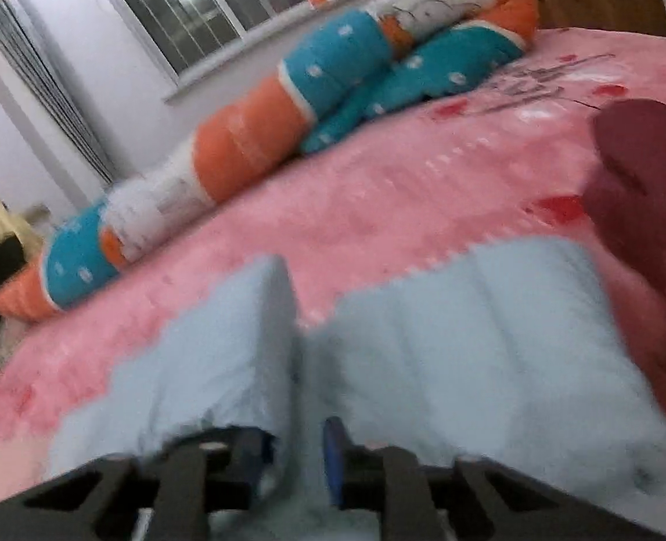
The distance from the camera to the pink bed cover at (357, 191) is 0.507 metres.
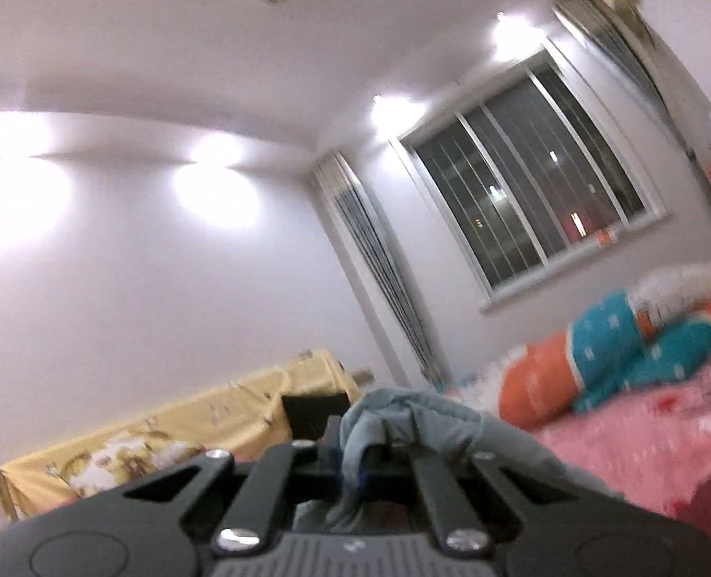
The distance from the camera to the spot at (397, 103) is 2.409 metres.
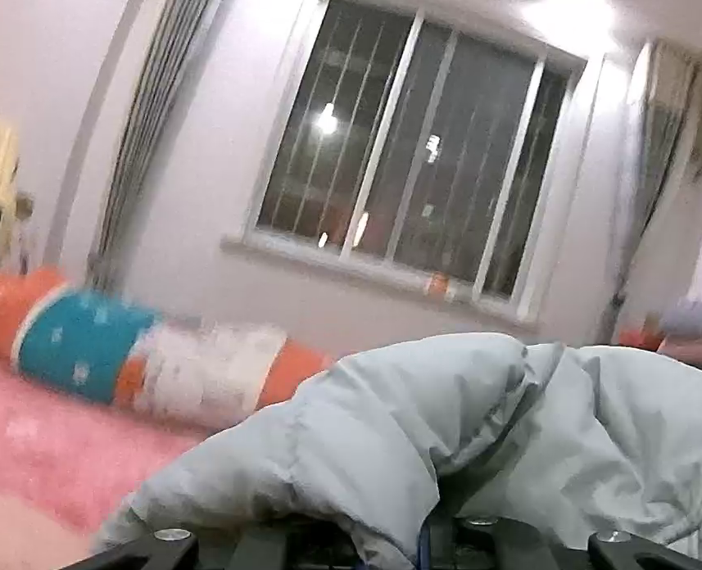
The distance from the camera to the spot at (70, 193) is 2.343 metres.
